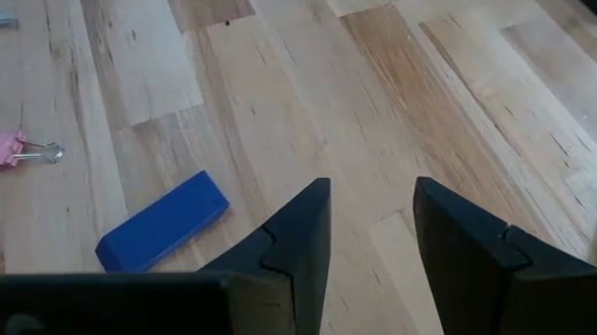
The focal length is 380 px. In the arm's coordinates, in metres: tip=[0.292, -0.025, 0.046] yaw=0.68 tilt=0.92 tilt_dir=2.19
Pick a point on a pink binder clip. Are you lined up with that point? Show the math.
Pink binder clip: at (25, 151)
Spot straight below the gripper: (357, 248)
Offset right in the picture ≈ -0.146 m
Offset up in the picture ≈ 0.037 m
Picture right, in the arm's axes = (cos(yaw), sin(yaw)) = (cos(0.68), sin(0.68)) = (0.778, 0.629)
Picture up, in the arm's axes = (-sin(yaw), cos(yaw)) = (-0.629, 0.778)
Move = offset right × picture right + offset up × picture up = -0.146 × (0.778, 0.629) + 0.037 × (-0.629, 0.778) = (-0.137, -0.063) m
New position = tip + move = (0.292, -0.025) + (-0.137, -0.063) = (0.155, -0.088) m
Distance to move = √((-0.137)² + (-0.063)²) = 0.151 m
Lined up (within 0.02 m)? 0.151 ≥ 0.02, so no
